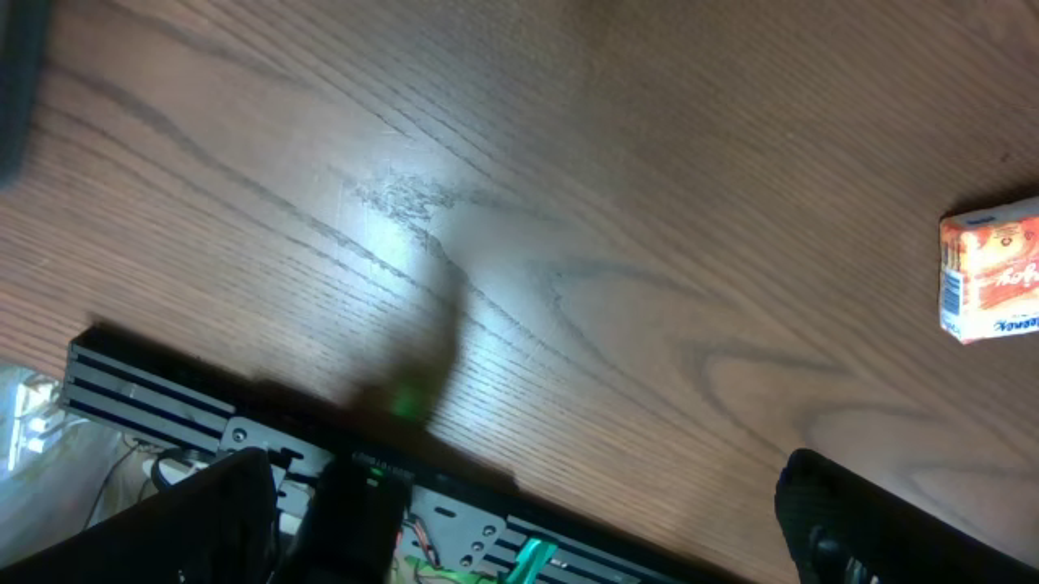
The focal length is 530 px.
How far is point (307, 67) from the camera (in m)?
0.265
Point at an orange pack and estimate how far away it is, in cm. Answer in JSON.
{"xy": [991, 237], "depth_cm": 27.6}
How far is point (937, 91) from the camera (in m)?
0.269
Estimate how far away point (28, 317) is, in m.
0.331
